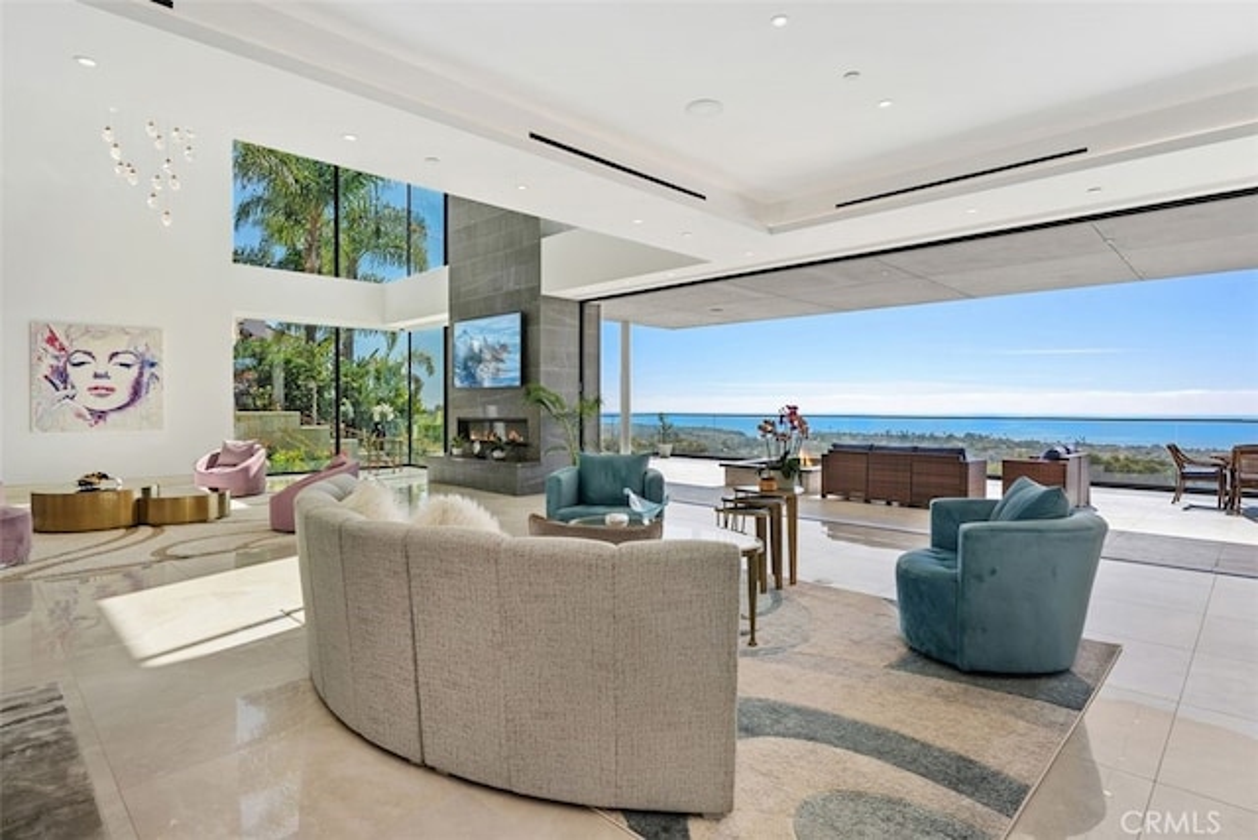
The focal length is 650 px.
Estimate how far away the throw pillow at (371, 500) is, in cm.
285.3
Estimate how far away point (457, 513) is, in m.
2.582
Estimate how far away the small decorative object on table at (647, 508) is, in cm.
504.7
